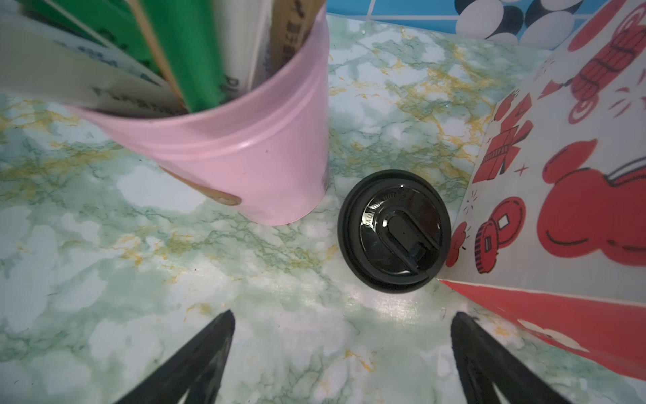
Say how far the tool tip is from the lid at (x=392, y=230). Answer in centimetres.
Estimated at 8.4 centimetres.
